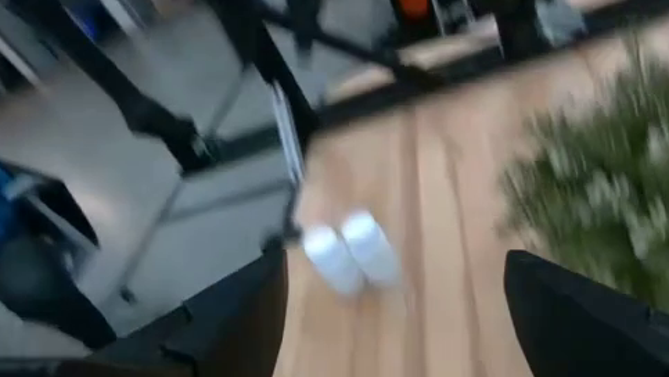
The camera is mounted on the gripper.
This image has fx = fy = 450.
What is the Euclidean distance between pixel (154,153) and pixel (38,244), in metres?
approximately 1.918 metres

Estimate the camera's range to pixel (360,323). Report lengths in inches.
approximately 17.7 inches

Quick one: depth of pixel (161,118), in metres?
approximately 0.792 metres

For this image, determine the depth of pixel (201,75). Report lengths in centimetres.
approximately 428.9 centimetres

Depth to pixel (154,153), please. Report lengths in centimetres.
approximately 350.1 centimetres

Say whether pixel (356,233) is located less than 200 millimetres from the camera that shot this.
no

